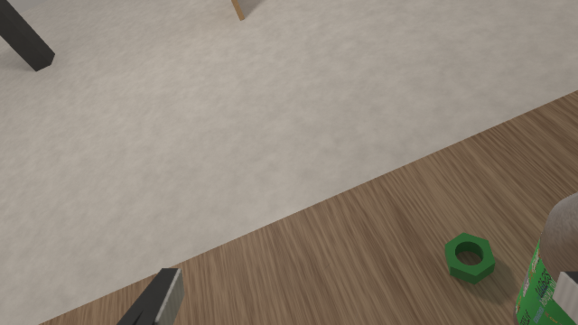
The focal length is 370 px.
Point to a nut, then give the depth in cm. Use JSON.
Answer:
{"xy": [472, 246], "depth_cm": 29.8}

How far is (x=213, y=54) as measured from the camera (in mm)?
2008

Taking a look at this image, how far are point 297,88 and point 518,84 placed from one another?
0.810 meters

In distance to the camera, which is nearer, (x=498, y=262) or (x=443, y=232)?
(x=498, y=262)

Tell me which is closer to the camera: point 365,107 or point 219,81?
point 365,107

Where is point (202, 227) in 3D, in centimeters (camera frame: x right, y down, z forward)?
(-29.2, 22.1, 125.0)

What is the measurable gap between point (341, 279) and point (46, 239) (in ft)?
5.021

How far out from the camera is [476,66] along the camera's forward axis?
1.335 m

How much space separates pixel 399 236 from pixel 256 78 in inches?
58.86

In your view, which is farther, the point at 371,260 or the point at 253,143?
the point at 253,143

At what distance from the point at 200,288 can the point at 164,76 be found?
1861 mm

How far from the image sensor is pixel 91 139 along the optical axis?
1839 millimetres

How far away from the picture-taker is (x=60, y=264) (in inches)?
53.07

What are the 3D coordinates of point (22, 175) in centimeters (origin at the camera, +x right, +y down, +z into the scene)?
(-131.7, 6.5, 182.5)

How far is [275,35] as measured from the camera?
6.338ft

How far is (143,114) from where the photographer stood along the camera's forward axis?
6.037 feet

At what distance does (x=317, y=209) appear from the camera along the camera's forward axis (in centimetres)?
37.9

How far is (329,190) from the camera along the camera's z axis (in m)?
1.184
